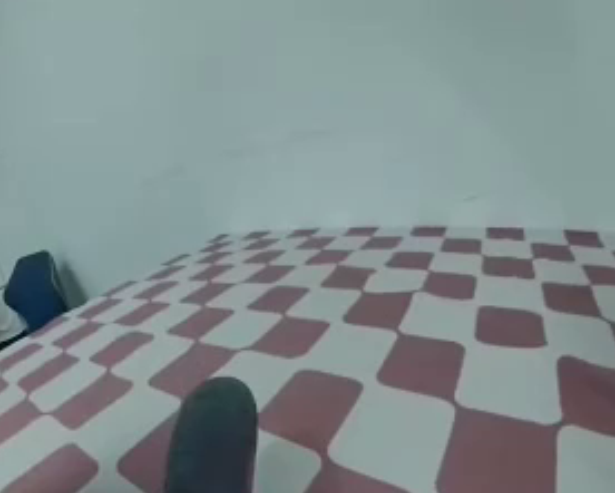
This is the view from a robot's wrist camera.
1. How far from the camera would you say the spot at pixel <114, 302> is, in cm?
roughly 55.6 cm
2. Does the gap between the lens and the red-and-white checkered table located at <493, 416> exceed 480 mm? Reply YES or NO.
NO
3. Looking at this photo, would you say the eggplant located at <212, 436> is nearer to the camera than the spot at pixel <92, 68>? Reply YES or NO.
YES
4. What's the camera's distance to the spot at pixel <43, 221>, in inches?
roughly 53.8 in
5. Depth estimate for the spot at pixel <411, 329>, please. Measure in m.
roughly 0.346 m
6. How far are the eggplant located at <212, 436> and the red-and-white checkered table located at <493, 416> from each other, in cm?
roughly 20.9 cm
